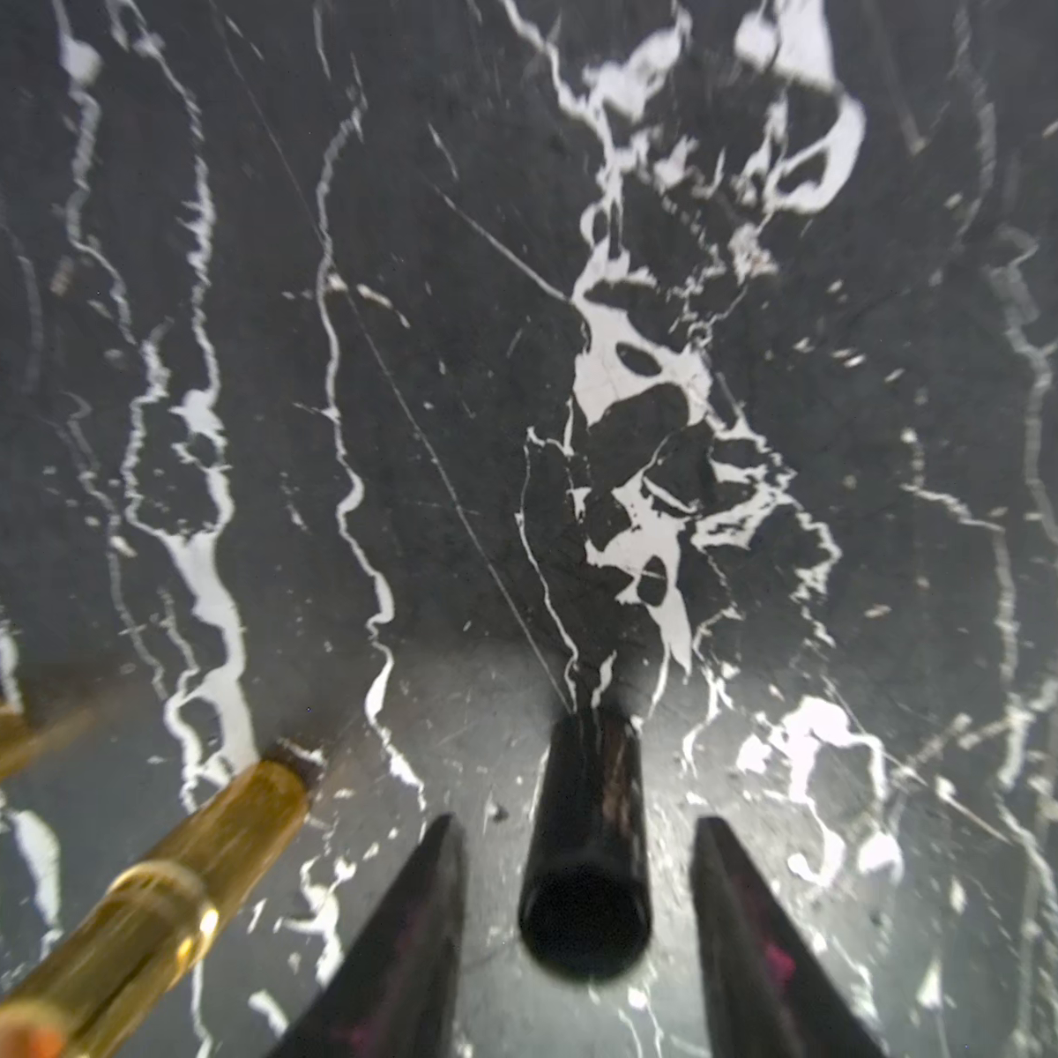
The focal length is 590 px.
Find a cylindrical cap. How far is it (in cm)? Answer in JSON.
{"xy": [586, 853], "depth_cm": 8.8}
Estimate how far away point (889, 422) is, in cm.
11.7
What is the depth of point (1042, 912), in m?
0.127
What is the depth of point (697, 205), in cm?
11.5
